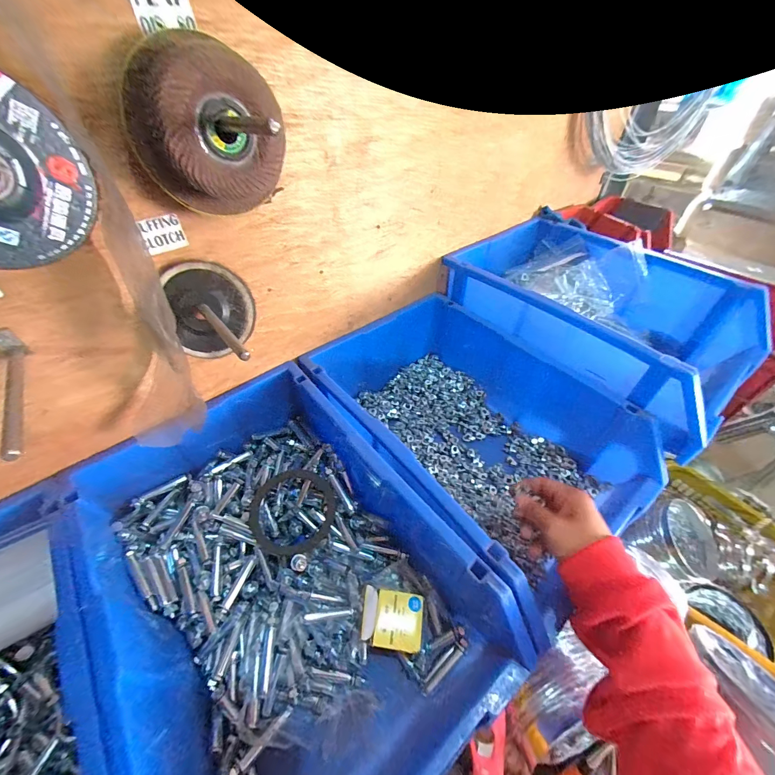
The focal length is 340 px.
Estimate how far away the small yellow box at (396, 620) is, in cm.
37.9
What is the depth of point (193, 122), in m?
0.244
